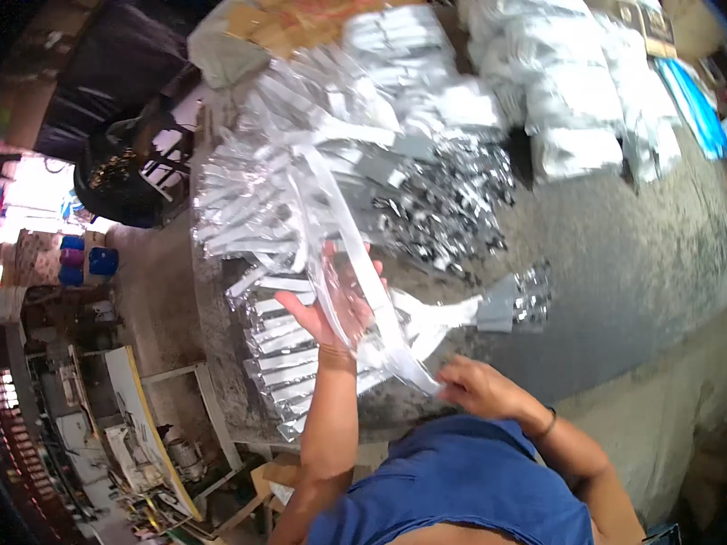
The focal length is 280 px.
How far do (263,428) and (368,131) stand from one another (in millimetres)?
751

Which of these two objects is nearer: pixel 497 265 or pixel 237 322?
pixel 497 265

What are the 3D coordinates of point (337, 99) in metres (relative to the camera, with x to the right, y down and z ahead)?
(-0.052, -0.333, 0.460)

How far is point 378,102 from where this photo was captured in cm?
44.9

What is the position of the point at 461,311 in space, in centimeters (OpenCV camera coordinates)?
(19.1, 7.6, 51.9)

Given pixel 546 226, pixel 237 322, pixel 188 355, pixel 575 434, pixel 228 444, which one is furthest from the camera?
pixel 188 355

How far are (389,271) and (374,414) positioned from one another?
0.323 metres

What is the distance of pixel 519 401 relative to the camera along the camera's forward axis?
289 millimetres

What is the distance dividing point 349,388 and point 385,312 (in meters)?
0.141

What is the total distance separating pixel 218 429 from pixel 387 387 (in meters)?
1.410

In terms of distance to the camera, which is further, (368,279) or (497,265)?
(497,265)

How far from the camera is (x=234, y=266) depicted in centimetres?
71.5

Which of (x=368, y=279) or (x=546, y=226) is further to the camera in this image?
(x=546, y=226)

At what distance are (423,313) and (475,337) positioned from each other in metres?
0.128

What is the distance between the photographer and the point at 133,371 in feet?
3.142

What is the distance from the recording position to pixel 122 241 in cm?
211.8

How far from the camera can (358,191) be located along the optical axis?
1.585ft

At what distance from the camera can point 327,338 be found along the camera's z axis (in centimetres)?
40.8

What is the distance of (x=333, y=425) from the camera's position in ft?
1.216

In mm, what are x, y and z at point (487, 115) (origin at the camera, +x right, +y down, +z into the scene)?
(257, -331, 474)

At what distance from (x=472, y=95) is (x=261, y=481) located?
190.4 centimetres

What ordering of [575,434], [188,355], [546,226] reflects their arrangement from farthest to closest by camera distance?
[188,355] → [546,226] → [575,434]

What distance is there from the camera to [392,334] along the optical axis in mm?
365
